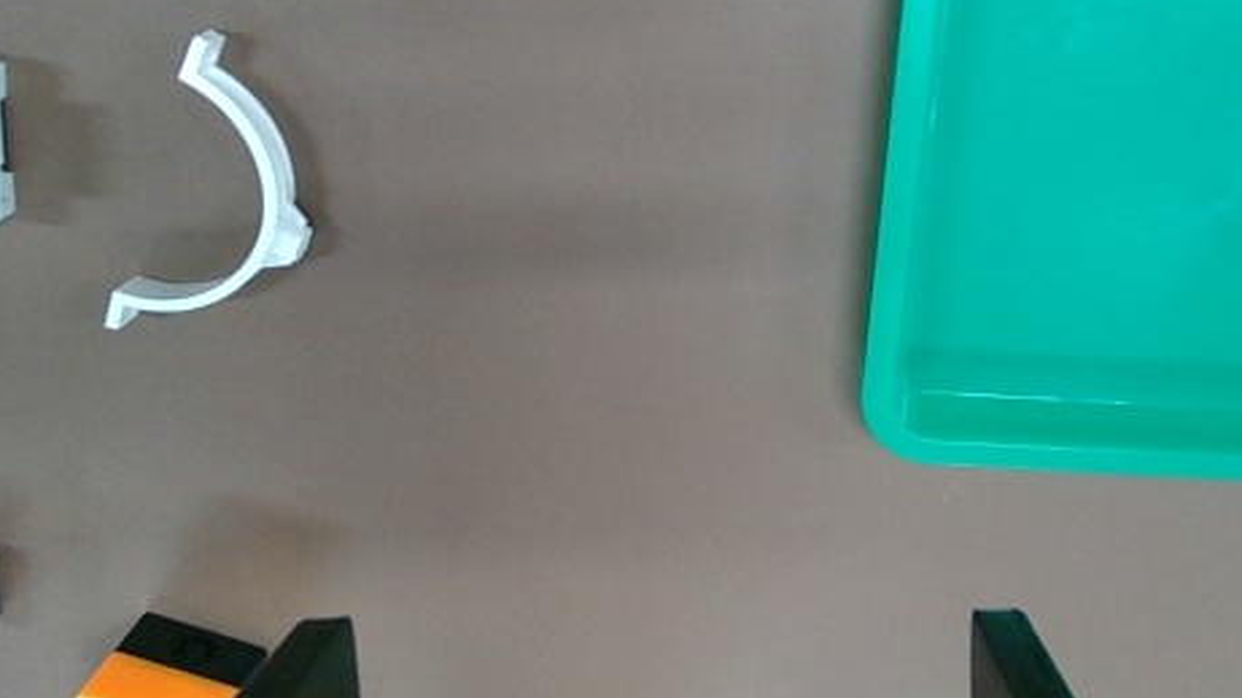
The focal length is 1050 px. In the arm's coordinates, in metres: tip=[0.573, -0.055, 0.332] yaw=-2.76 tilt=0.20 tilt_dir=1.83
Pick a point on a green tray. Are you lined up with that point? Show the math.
Green tray: pixel (1240, 179)
Spot straight below the gripper: (720, 154)
Offset right in the image ≈ 0.243 m
Offset up in the image ≈ -0.012 m
Image right, in the arm's axes = (cos(yaw), sin(yaw)) = (cos(-2.76), sin(-2.76)) = (-0.928, -0.372)
Image up, in the arm's axes = (-sin(yaw), cos(yaw)) = (0.372, -0.928)
Move = offset right · image right + offset up · image up = 0.243 · (-0.928, -0.372) + (-0.012) · (0.372, -0.928) = (-0.230, -0.079) m
Goal = tip + move = (0.573, -0.055) + (-0.230, -0.079) = (0.343, -0.134) m
Distance to move = √((-0.230)² + (-0.079)²) = 0.243 m
Lined up (within 0.02 m)? 0.243 ≥ 0.02, so no
